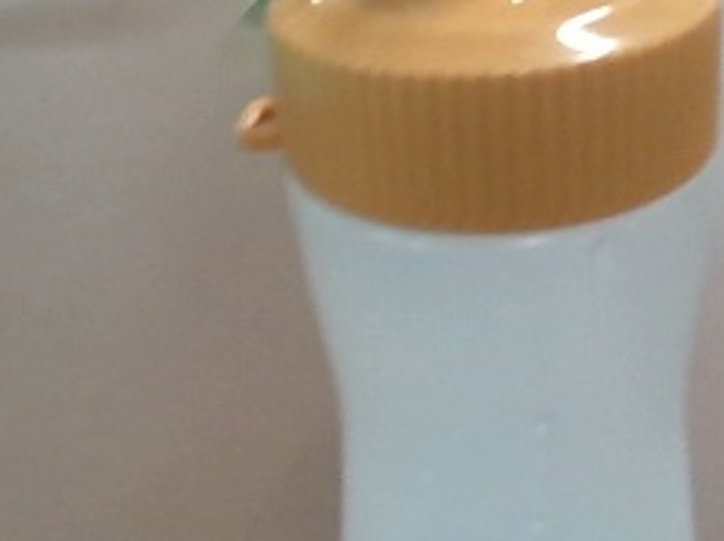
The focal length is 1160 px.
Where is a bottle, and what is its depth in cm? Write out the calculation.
Position in the image: (510, 482)
Endpoints: (309, 284), (701, 291)
Size in the image = √((701 - 309)² + (291 - 284)²) = 392 px
Real size ≈ 4.8 cm
Distance from the camera = focal length × real size / size in the image = 1160 × 4.8 / 392 = 14.2 cm
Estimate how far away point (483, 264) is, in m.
0.126
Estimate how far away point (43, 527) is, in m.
0.294
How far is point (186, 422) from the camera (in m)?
0.325
